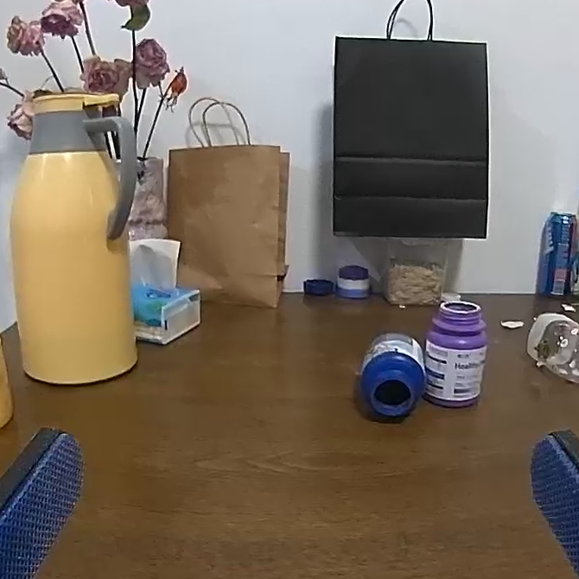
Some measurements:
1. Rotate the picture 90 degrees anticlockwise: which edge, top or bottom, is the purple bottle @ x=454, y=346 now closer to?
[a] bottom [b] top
b
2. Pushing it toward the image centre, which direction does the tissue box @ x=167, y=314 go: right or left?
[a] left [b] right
b
